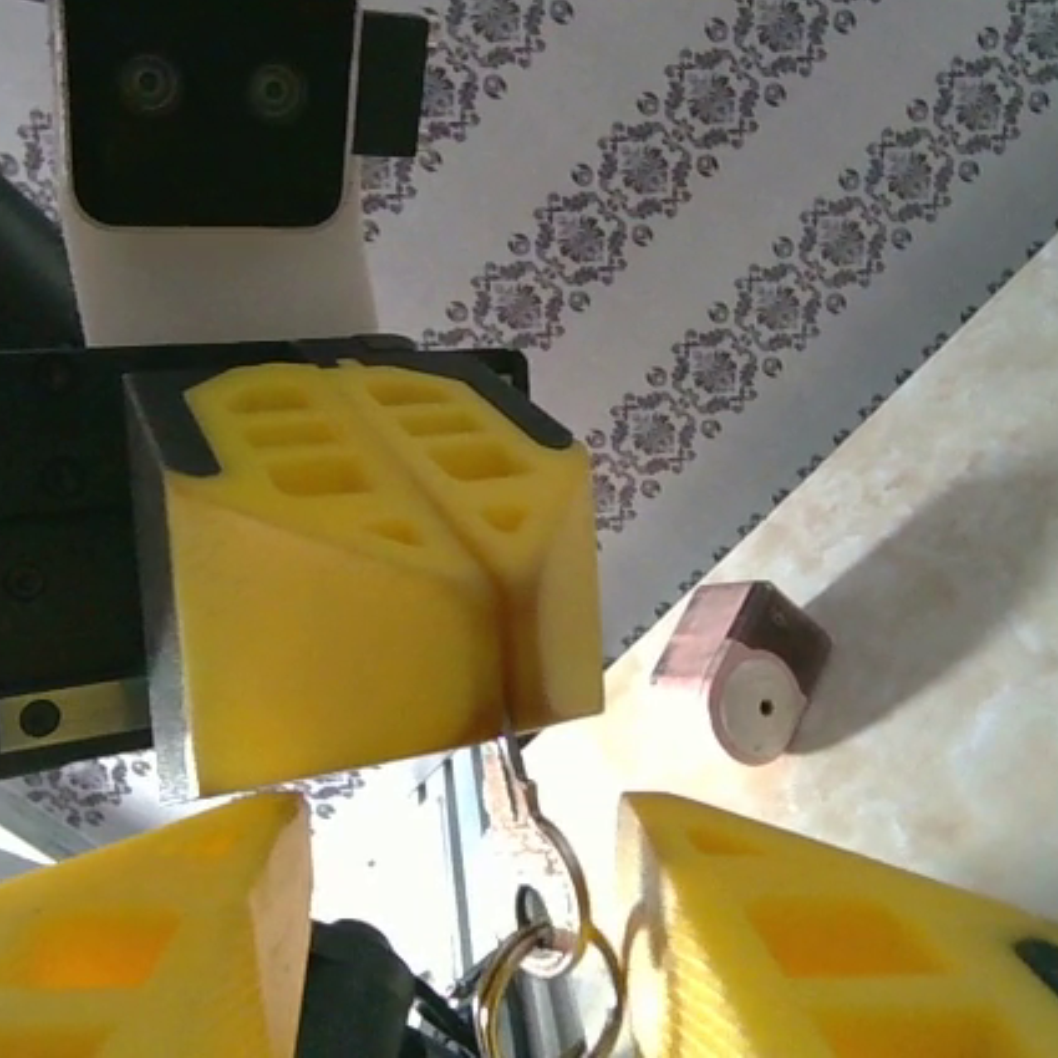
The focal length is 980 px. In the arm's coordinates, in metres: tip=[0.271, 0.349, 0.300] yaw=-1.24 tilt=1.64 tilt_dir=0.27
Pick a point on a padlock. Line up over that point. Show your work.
Padlock: pixel (748, 670)
Where the gripper would land: (465, 841)
Error right in the picture ≈ -0.042 m (measured in the arm's xy plane; from this camera angle, the point appears right of the landing spot)
Error up in the picture ≈ 0.336 m
Picture right, in the arm's axes = (cos(yaw), sin(yaw)) = (cos(-1.24), sin(-1.24)) = (0.325, -0.946)
Picture up, in the arm's axes = (-sin(yaw), cos(yaw)) = (0.946, 0.325)
Move = error right * picture right + error up * picture up = -0.042 * (0.325, -0.946) + 0.336 * (0.946, 0.325) = (0.304, 0.149) m
New position = tip + move = (0.271, 0.349) + (0.304, 0.149) = (0.575, 0.498) m
Distance to move = sqrt(0.304^2 + 0.149^2) = 0.339 m
Already lined up (within 0.02 m)? 0.339 >= 0.02, so no
